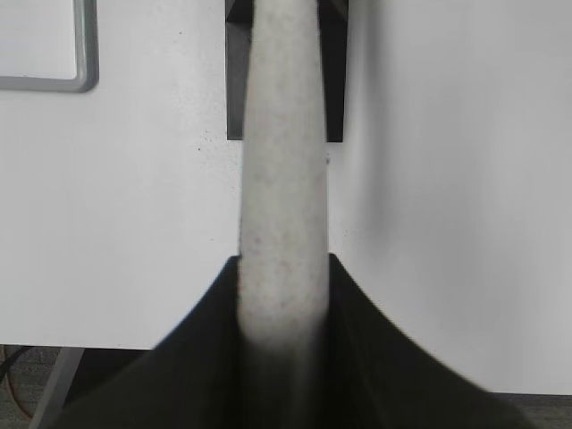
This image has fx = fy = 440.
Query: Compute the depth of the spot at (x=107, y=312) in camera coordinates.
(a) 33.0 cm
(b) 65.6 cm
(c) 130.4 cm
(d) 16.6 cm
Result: (a) 33.0 cm
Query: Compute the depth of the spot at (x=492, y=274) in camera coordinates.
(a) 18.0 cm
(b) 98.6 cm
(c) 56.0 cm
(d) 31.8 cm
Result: (d) 31.8 cm
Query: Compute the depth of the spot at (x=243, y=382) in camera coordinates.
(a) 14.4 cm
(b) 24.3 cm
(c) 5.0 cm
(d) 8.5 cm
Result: (d) 8.5 cm
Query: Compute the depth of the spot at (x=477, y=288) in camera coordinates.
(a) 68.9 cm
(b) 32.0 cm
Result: (b) 32.0 cm
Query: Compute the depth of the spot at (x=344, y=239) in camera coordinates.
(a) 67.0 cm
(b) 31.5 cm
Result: (b) 31.5 cm
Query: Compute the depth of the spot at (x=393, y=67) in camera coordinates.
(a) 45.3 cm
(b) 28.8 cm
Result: (b) 28.8 cm
